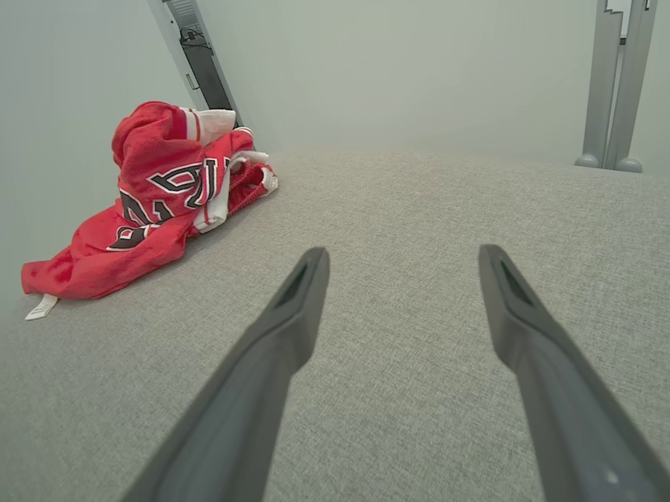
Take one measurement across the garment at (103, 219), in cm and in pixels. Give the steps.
Physical size ≈ 26.1 cm
Endpoints: (20, 278), (237, 127)
Size in pixels = √((237 − 20)² + (278 − 127)²) = 264 px
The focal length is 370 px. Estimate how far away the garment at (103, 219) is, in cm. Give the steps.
Depth = focal length × physical size / size in pixels = 370 × 26.1 / 264 = 36.6 cm
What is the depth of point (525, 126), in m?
0.68
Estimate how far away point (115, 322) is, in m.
0.30
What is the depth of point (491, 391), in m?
0.19
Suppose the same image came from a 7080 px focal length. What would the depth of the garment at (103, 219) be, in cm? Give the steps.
Depth = focal length × physical size / size in pixels = 7080 × 26.1 / 264 = 700.0 cm
